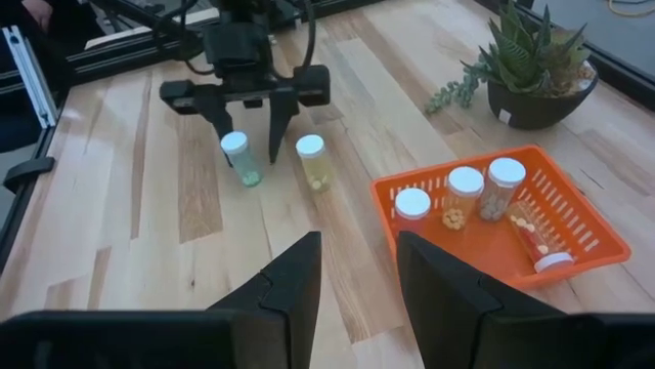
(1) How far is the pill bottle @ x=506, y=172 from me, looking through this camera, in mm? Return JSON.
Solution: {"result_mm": 263}
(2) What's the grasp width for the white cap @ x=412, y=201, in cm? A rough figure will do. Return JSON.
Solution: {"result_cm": 3}
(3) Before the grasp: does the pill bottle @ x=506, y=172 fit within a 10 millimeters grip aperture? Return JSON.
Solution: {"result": false}
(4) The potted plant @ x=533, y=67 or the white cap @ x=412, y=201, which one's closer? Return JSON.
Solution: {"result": "white cap"}
